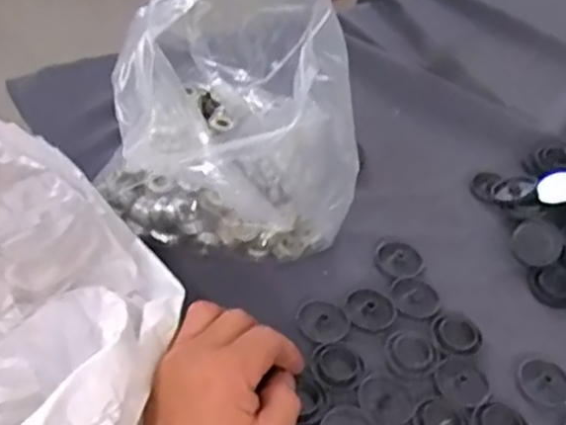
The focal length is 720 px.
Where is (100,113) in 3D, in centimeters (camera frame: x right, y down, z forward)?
(-15.3, -8.3, 59.2)

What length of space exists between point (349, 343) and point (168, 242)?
0.141 m

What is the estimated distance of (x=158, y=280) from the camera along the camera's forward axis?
459 mm

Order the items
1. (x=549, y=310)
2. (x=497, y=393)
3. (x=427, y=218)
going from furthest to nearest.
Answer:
(x=427, y=218) > (x=549, y=310) > (x=497, y=393)

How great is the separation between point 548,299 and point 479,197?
0.106 metres

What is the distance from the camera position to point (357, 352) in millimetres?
452

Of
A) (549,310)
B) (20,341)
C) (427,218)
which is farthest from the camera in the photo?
(427,218)

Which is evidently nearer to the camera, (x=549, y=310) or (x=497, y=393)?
(x=497, y=393)

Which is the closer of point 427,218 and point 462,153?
point 427,218

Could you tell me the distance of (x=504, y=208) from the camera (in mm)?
567

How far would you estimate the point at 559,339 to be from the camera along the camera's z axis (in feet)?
1.582

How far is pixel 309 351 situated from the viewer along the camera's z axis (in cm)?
45.3

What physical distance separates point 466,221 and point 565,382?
0.152 m

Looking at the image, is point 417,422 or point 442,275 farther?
point 442,275

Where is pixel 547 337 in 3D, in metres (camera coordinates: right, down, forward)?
(0.175, 0.083, 0.482)

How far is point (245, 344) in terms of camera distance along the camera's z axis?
386 millimetres

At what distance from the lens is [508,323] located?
1.593 feet

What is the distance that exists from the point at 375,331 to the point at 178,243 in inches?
5.77

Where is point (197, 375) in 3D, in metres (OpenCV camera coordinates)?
(-0.045, 0.084, 0.371)

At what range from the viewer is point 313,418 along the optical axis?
0.412 meters

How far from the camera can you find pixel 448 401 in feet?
1.427

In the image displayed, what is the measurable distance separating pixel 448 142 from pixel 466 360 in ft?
0.763

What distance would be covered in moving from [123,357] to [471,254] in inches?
11.19
